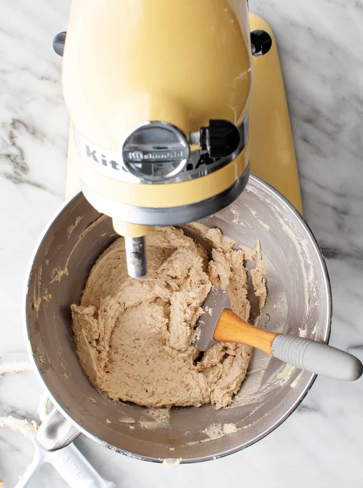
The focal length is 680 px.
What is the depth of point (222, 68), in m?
0.383
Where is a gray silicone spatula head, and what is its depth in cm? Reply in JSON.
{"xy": [210, 318], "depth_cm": 53.9}
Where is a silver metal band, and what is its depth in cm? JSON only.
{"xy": [123, 174], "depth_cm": 39.1}
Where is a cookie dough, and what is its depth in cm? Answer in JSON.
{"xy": [162, 322], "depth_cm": 55.7}
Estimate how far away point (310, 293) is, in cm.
51.8
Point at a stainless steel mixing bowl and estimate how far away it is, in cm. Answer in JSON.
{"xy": [185, 424], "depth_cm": 53.6}
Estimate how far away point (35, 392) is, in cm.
62.7
